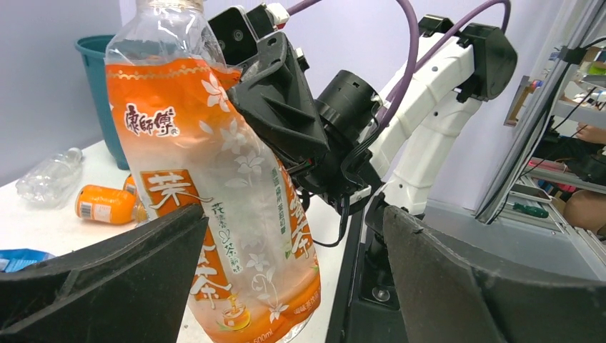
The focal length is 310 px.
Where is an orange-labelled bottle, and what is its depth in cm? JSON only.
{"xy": [106, 204], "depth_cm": 55.0}
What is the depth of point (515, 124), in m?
0.71
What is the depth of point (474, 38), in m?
0.35
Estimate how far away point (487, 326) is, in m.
0.06
